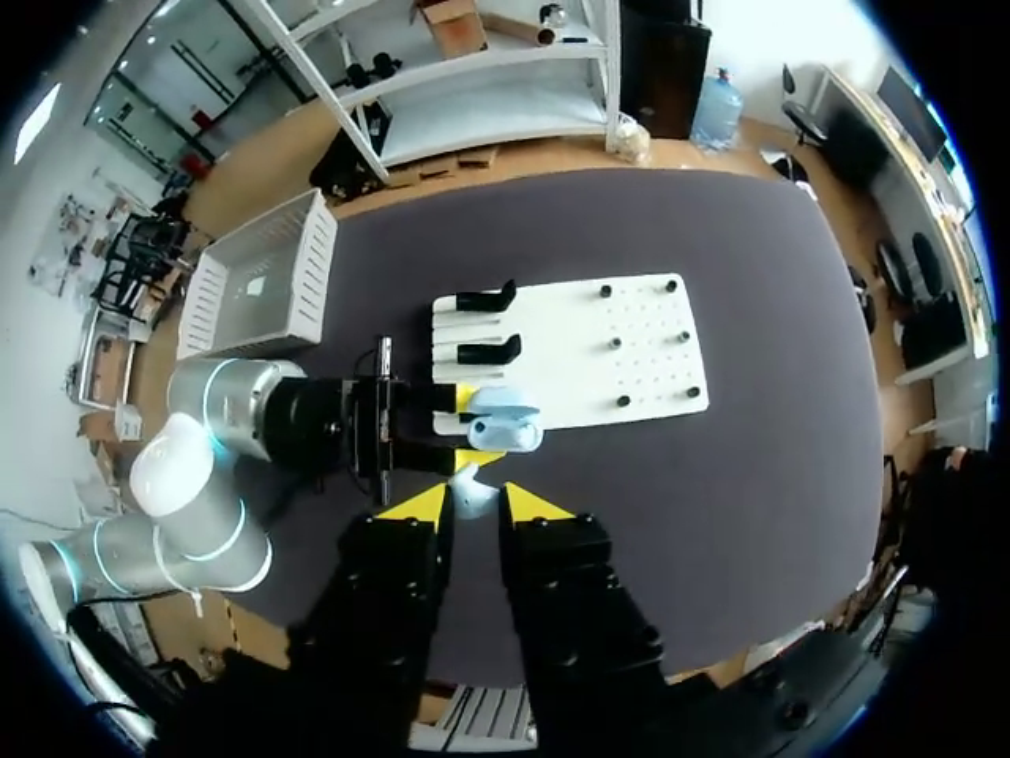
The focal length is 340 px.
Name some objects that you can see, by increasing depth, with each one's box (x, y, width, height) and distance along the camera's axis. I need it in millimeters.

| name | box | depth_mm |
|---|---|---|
| white pegboard | [432, 273, 277, 157] | 333 |
| black handle | [458, 335, 64, 31] | 340 |
| black handle | [456, 280, 62, 33] | 355 |
| white plastic basket | [177, 190, 161, 170] | 491 |
| white metal shelf | [380, 79, 226, 88] | 1234 |

